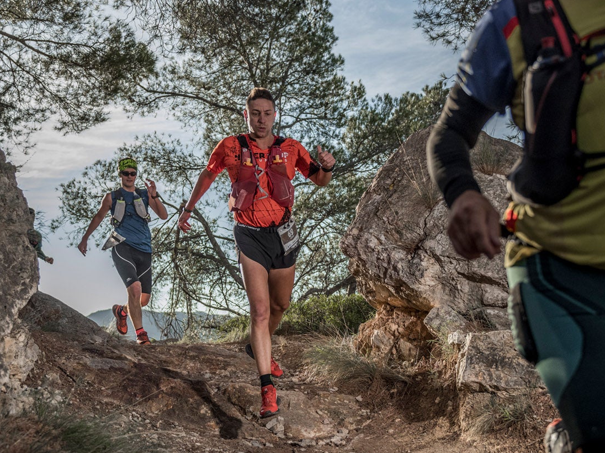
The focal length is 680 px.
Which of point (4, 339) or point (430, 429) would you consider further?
point (430, 429)

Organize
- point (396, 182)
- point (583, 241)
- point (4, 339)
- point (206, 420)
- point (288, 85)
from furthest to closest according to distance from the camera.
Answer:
point (288, 85)
point (396, 182)
point (206, 420)
point (4, 339)
point (583, 241)

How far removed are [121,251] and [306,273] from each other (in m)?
5.76

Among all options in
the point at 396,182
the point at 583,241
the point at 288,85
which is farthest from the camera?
the point at 288,85

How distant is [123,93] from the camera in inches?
365

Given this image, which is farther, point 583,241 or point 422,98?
point 422,98

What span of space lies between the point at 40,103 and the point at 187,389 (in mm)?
4888

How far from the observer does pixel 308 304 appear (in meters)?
11.7

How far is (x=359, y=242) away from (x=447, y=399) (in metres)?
2.25

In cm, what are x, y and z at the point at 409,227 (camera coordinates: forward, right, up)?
(738, 114, -2)

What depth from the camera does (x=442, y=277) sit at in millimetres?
6885

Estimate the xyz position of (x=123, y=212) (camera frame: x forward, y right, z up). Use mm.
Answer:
(9455, -2513, 183)

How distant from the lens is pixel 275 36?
40.3ft

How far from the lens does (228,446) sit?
198 inches

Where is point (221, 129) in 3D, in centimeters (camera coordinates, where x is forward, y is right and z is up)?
(1375, -164, 193)

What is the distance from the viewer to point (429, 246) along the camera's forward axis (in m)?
7.14

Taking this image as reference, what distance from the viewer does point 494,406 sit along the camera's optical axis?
5201 mm

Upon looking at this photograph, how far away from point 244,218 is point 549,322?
13.2ft

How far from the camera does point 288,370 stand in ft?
25.9

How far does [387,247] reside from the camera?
7.40 meters

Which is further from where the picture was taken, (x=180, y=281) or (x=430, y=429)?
(x=180, y=281)

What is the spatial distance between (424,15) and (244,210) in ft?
14.2

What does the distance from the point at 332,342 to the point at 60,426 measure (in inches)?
183
